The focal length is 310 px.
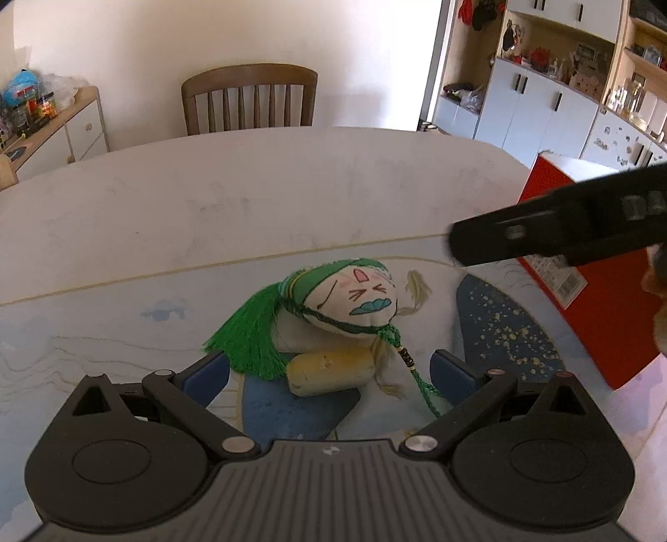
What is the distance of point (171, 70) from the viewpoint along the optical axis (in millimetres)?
781

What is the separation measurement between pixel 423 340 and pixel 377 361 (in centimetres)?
3.9

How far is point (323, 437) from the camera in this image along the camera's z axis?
6.18 inches

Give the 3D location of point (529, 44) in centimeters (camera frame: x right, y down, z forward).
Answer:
(166.0, -192.8, 162.6)

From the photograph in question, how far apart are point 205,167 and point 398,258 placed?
0.855 ft

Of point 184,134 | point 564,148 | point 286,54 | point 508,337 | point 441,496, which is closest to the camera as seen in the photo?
point 441,496

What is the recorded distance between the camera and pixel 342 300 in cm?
17.6

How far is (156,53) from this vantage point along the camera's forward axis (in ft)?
2.344

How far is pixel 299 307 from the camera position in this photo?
0.188m

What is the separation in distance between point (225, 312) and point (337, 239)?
11.9 centimetres

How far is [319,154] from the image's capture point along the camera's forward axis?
1.301ft

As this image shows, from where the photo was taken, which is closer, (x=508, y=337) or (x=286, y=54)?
(x=508, y=337)

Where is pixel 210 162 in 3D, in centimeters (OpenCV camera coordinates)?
(-15.3, -14.7, 36.1)

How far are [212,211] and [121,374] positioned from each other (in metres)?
0.181

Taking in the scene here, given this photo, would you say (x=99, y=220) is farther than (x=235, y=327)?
Yes

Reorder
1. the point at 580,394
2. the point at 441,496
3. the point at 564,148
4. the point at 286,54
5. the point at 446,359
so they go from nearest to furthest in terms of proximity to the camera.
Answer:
the point at 441,496 < the point at 580,394 < the point at 446,359 < the point at 286,54 < the point at 564,148

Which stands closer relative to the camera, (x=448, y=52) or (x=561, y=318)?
(x=561, y=318)

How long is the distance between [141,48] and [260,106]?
1.633 ft

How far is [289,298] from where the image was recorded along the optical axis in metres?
0.191

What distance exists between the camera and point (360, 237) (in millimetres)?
283

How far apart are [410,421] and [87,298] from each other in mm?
260

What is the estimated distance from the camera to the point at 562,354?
20.6 cm

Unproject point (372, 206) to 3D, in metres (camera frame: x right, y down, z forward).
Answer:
(0.045, -0.075, 0.320)
